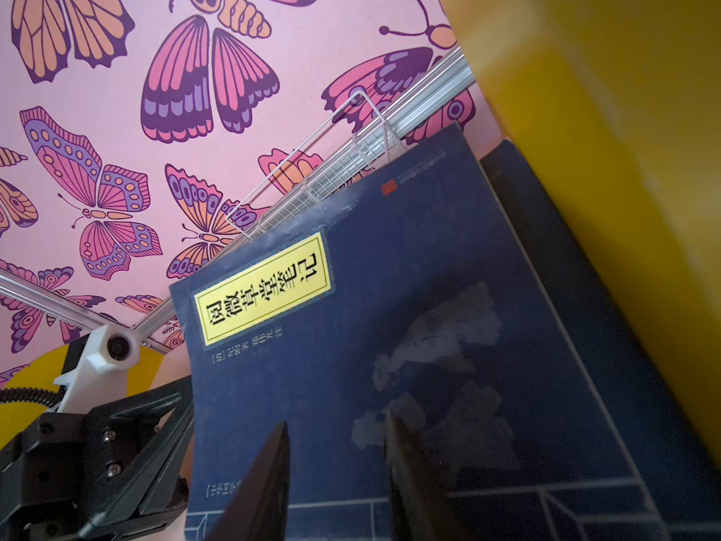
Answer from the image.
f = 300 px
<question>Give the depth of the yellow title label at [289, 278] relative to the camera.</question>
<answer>13.9 centimetres</answer>
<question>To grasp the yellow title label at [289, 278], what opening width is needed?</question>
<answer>2.7 centimetres</answer>
